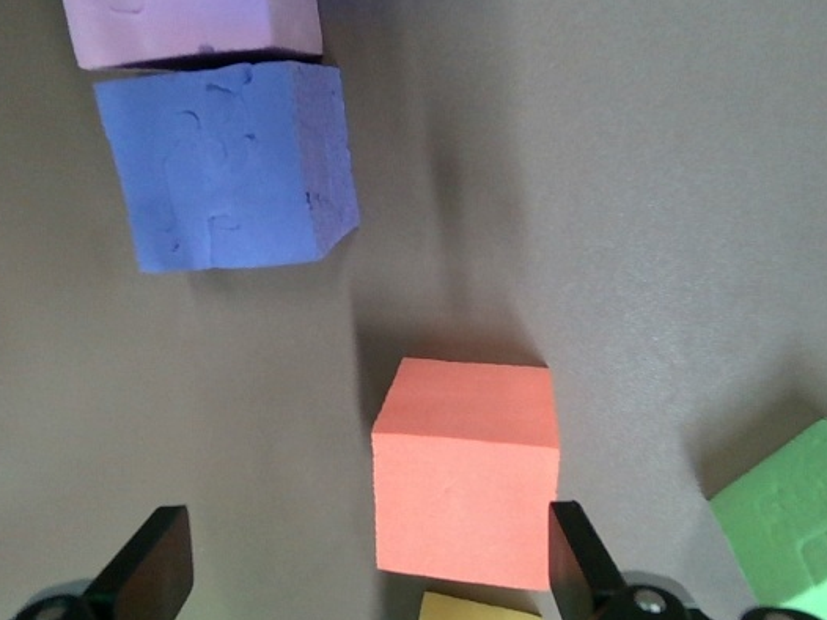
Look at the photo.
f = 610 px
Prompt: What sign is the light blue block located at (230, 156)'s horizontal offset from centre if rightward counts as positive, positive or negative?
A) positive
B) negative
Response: B)

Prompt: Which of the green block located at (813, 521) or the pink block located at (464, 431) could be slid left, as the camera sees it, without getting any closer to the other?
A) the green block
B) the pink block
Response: B)

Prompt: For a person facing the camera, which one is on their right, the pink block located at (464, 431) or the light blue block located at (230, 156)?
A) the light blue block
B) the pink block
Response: A)

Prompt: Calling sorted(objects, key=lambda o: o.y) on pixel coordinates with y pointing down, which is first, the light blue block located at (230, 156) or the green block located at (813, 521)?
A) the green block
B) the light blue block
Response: B)

